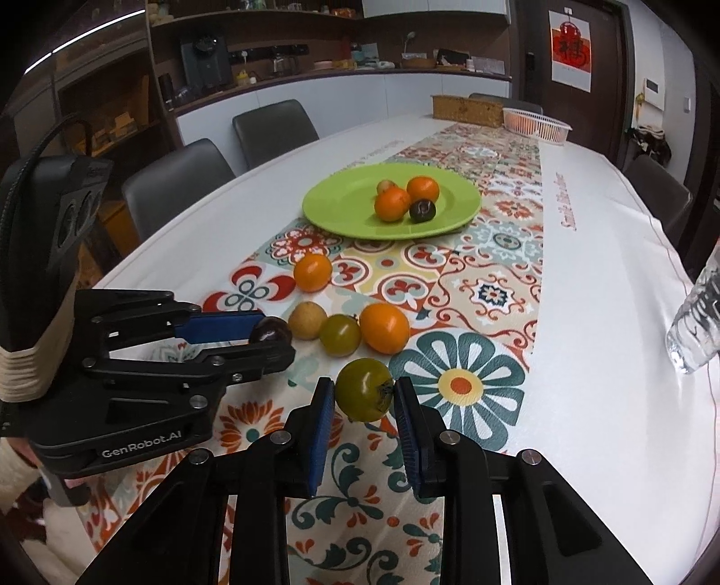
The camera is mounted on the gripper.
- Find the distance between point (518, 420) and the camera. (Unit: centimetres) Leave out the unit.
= 14.1
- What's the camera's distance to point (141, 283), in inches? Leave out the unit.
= 11.5
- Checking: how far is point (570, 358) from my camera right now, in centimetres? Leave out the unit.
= 16.3
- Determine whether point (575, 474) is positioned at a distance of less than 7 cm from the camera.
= no
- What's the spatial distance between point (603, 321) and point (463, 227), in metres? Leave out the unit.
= 0.180
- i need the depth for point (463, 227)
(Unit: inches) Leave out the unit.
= 11.2
